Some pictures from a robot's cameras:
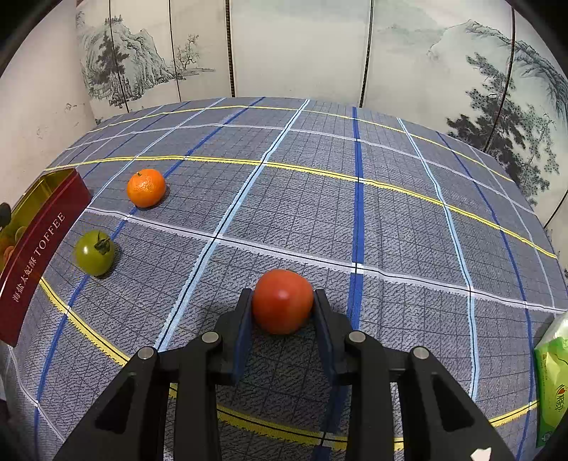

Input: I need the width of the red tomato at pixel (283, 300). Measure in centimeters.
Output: 3 centimetres
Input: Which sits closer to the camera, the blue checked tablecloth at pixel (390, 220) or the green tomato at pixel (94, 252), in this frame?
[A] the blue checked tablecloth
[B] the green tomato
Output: [B] the green tomato
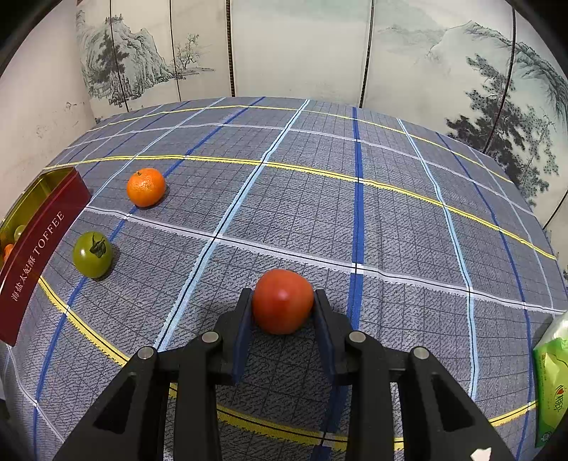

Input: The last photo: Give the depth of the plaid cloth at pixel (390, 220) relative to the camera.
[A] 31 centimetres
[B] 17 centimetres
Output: [B] 17 centimetres
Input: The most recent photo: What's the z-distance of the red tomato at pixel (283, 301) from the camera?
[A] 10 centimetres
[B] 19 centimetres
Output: [A] 10 centimetres
